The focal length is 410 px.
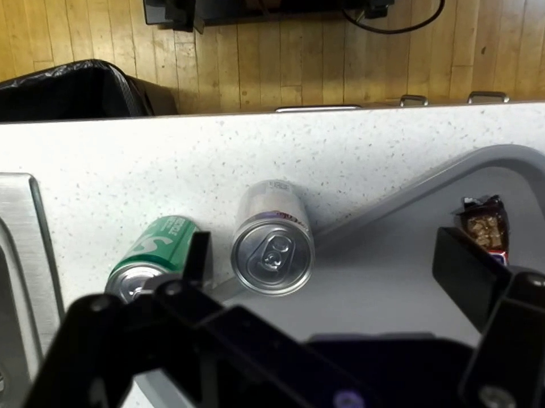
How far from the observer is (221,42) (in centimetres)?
112.9

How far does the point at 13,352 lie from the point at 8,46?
0.94m

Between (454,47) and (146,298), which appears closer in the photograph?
(146,298)

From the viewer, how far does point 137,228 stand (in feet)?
1.20

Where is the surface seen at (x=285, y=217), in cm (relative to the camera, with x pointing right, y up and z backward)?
(0.8, -0.9, -26.2)

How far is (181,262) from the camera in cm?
28.9

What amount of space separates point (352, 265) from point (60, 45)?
1.11 m

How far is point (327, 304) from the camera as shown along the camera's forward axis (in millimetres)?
388

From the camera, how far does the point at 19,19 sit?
1.09 meters

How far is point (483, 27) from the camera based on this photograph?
3.711 ft

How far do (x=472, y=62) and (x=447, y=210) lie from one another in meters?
0.96

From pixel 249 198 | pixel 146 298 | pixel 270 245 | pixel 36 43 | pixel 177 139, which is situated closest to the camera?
pixel 146 298

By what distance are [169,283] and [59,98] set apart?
679 millimetres

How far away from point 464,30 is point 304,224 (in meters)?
1.10

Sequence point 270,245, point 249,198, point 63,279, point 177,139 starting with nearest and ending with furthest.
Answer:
point 270,245 < point 249,198 < point 177,139 < point 63,279

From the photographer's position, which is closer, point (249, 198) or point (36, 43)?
point (249, 198)

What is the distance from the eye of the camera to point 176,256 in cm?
28.7

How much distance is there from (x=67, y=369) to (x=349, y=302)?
33.2 centimetres

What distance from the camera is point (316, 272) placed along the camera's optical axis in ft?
1.24

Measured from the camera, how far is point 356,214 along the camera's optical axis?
36.7cm

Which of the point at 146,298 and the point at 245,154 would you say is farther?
the point at 245,154

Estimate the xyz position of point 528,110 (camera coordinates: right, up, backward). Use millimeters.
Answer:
(205, 75, -346)

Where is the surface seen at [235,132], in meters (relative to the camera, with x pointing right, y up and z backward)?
(-0.031, 0.060, -0.345)
